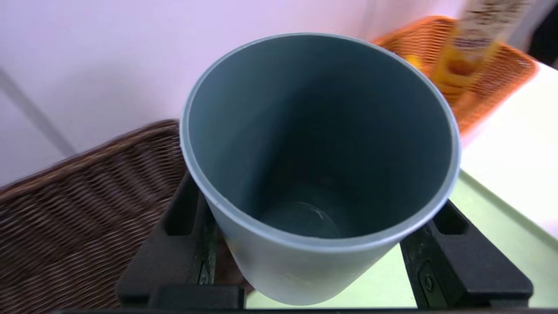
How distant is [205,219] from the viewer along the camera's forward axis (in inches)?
3.41

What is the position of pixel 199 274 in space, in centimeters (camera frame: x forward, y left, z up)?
(7.8, 2.2, -3.2)

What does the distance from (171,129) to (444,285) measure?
0.924ft

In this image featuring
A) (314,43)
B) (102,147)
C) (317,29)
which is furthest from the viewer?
(317,29)

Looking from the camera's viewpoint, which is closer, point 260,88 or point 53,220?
point 260,88

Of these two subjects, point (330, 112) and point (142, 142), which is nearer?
point (330, 112)

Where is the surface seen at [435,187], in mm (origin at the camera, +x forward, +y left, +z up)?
(70, -39, -7)

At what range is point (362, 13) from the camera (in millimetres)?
395

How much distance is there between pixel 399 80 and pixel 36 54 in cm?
24.8

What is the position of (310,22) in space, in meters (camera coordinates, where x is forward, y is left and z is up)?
(0.344, -0.039, 0.169)

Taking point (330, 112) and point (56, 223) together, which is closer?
point (330, 112)

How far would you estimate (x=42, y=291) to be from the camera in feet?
0.94

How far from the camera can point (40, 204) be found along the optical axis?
26.5 centimetres

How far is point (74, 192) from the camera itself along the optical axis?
27.8cm

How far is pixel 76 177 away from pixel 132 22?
15.7 centimetres

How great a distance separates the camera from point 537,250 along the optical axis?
33.6cm

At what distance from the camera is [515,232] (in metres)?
0.35

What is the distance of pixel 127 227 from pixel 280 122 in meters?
0.29

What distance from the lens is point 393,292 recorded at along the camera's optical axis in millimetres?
303

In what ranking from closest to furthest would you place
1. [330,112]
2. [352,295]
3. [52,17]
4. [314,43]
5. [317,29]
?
[314,43] → [330,112] → [52,17] → [352,295] → [317,29]

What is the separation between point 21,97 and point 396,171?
0.888 feet

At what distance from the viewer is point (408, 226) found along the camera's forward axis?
59 mm

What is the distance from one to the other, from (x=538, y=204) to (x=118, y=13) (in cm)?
53.2
